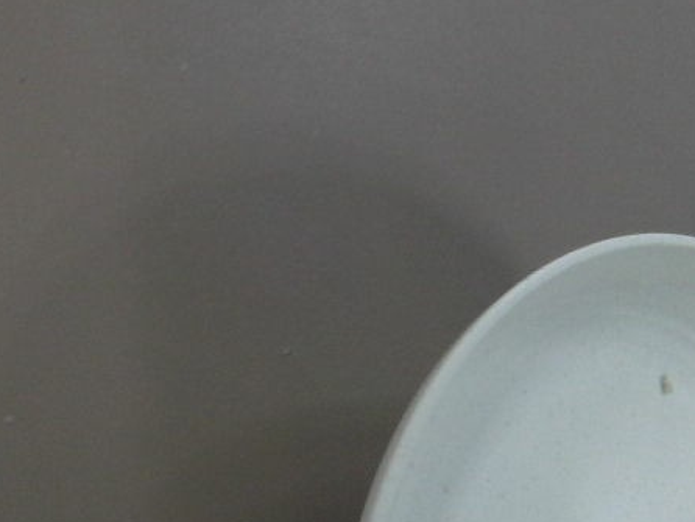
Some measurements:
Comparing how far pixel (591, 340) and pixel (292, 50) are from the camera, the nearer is pixel (591, 340).
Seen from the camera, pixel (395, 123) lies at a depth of 25.8 cm.
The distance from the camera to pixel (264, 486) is 22.1 cm.
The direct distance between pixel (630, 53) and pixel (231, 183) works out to 18.3 cm.
